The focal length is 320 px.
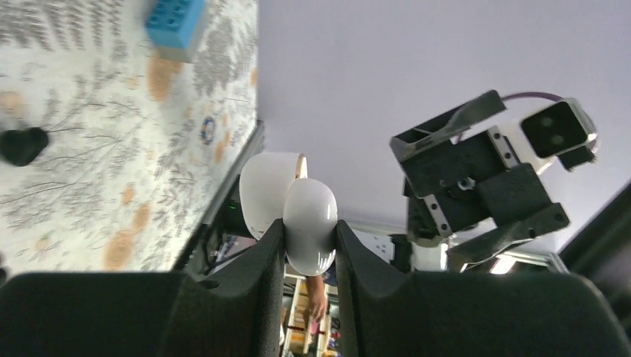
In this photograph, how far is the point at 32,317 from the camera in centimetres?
3.1

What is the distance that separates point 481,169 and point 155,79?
0.318 m

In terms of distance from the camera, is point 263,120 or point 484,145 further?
point 263,120

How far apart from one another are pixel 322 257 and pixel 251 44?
1.877 feet

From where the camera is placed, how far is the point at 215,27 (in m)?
0.428

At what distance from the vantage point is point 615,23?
0.611 metres

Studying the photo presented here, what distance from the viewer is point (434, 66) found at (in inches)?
27.56

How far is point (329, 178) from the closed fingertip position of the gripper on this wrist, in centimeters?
78.2

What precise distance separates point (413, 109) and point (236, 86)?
16.77 inches

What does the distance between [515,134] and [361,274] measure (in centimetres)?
27.8

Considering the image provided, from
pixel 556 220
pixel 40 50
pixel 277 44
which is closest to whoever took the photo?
pixel 40 50

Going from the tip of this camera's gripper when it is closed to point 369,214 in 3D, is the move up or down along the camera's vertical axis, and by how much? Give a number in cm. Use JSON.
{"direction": "down", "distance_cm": 8.3}

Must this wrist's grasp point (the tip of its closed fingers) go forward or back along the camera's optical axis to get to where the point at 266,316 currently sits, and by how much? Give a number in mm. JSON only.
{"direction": "back", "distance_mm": 70}

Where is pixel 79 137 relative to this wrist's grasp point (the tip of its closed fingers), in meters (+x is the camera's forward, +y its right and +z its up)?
(0.077, -0.167, 0.050)

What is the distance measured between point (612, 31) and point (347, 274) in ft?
2.755

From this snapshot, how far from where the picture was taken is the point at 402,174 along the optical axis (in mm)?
890

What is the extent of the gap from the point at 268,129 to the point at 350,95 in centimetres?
23.3

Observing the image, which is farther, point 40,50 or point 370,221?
point 370,221

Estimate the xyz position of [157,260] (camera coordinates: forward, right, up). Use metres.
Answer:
(0.374, -0.188, -0.093)

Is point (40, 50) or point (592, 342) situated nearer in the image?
point (592, 342)

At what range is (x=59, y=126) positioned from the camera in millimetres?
208

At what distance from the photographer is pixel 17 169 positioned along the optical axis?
18.4 cm

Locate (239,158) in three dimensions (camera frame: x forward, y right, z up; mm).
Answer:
(678, -163, 49)

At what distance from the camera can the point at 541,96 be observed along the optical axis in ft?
2.337

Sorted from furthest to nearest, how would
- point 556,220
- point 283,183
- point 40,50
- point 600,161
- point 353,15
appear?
point 600,161
point 353,15
point 556,220
point 40,50
point 283,183

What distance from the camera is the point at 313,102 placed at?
78.4 cm

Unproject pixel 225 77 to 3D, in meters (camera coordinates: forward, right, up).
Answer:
(0.498, -0.142, 0.163)
